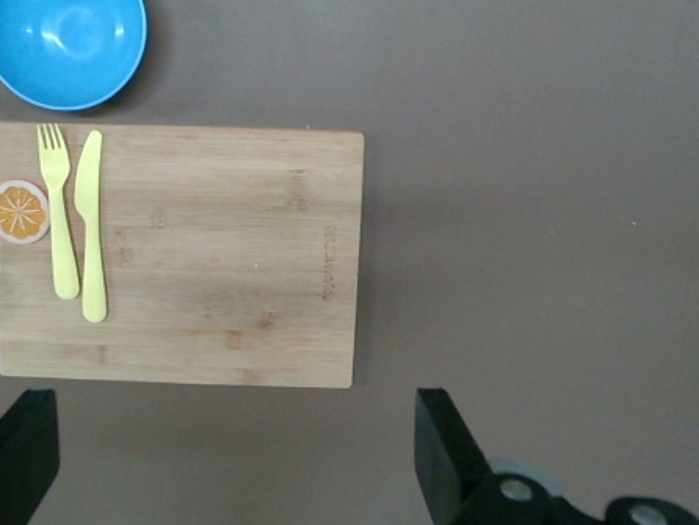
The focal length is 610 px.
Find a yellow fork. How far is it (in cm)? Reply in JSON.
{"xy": [60, 213], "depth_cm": 53.5}
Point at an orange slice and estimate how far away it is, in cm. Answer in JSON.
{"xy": [18, 213], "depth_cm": 53.7}
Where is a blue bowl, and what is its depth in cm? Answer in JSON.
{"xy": [63, 22], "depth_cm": 51.7}
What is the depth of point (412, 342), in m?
0.568
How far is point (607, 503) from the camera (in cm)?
58.9
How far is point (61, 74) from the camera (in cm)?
51.8
